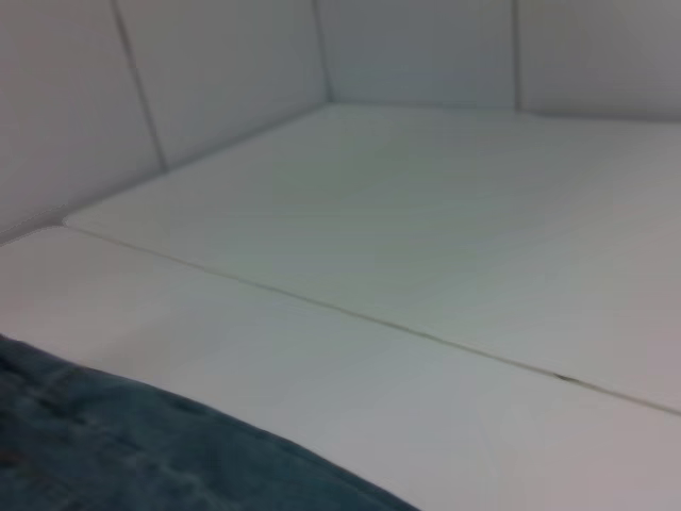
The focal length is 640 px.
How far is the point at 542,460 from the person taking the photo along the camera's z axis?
36.5 centimetres

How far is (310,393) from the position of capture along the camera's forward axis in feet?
1.477

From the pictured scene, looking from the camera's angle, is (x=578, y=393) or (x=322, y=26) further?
(x=322, y=26)

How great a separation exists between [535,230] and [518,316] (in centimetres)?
16.0

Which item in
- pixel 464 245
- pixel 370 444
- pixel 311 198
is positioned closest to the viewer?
pixel 370 444

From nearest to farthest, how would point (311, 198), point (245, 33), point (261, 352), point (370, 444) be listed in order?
point (370, 444)
point (261, 352)
point (311, 198)
point (245, 33)

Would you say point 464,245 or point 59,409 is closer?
point 59,409

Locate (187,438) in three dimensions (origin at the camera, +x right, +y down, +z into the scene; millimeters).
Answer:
(-104, 118, 422)

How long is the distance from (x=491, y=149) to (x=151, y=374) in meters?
0.551

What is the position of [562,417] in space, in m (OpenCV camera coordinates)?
(0.130, 0.097, 0.393)

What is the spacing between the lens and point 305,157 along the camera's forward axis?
95.7cm

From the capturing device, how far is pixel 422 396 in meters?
0.430

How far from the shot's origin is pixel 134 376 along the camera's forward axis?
0.503 metres

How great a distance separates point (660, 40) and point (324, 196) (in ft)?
1.485

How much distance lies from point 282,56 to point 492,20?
0.344m

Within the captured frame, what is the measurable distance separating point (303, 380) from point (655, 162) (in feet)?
1.636

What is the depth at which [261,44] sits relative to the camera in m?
1.027

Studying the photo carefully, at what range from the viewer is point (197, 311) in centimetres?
58.4

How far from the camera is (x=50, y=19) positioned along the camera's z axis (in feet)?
2.578

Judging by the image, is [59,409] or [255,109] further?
[255,109]

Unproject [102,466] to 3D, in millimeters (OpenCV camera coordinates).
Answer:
(-154, 133, 411)

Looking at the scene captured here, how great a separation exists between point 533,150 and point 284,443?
0.570 metres

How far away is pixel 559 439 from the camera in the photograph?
377 millimetres
